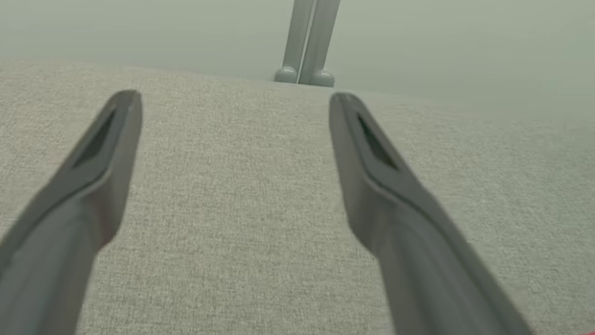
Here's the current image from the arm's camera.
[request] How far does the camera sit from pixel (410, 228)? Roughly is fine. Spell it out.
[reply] Eight centimetres
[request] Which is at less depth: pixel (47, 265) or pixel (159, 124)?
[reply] Pixel (47, 265)
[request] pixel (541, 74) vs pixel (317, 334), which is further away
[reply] Pixel (541, 74)
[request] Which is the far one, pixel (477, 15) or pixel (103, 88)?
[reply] Pixel (477, 15)
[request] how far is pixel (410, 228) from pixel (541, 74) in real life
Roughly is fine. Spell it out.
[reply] Ninety-seven centimetres
